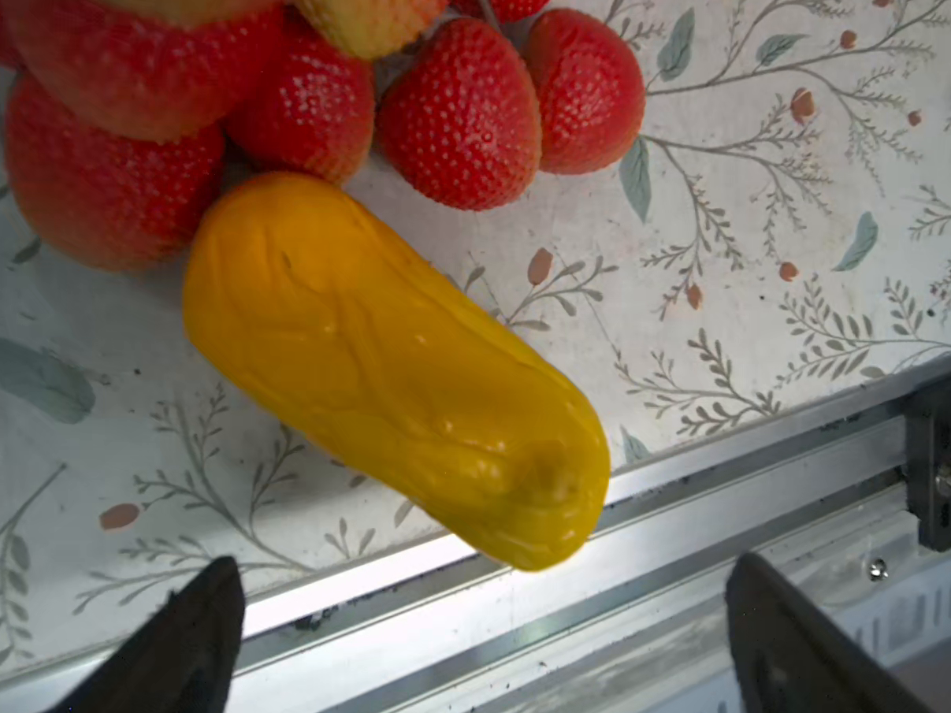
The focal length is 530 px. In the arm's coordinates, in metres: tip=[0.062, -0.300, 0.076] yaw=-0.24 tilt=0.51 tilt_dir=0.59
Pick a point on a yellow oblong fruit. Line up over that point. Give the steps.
Yellow oblong fruit: at (389, 365)
Going straight down, the gripper lands at: (446, 529)
Gap right in the picture ≈ -0.010 m
Gap up in the picture ≈ 0.034 m
Picture right, in the arm's axes = (cos(yaw), sin(yaw)) = (cos(-0.24), sin(-0.24)) = (0.971, -0.238)
Picture up, in the arm's axes = (-sin(yaw), cos(yaw)) = (0.238, 0.971)
Move = gap right · picture right + gap up · picture up = -0.010 · (0.971, -0.238) + 0.034 · (0.238, 0.971) = (-0.002, 0.035) m
Target = tip + move = (0.062, -0.300) + (-0.002, 0.035) = (0.060, -0.265) m
Length of the move = √((-0.002)² + 0.035²) = 0.035 m
Lined up before moving (within 0.02 m)? 0.035 ≥ 0.02, so no
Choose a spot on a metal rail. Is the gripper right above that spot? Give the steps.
Metal rail: at (669, 489)
Going straight down, the gripper lands at: (446, 529)
Gap right in the picture ≈ 0.100 m
Gap up in the picture ≈ -0.029 m (measured parallel to the ground, though from here the point appears above the landing spot)
Picture right, in the arm's axes = (cos(yaw), sin(yaw)) = (cos(-0.24), sin(-0.24)) = (0.971, -0.238)
Picture up, in the arm's axes = (-sin(yaw), cos(yaw)) = (0.238, 0.971)
Move = gap right · picture right + gap up · picture up = 0.100 · (0.971, -0.238) + (-0.029) · (0.238, 0.971) = (0.090, -0.052) m
Target = tip + move = (0.062, -0.300) + (0.090, -0.052) = (0.152, -0.352) m
Length of the move = √(0.090² + (-0.052)²) = 0.104 m
Lined up (within 0.02 m)? 0.104 ≥ 0.02, so no
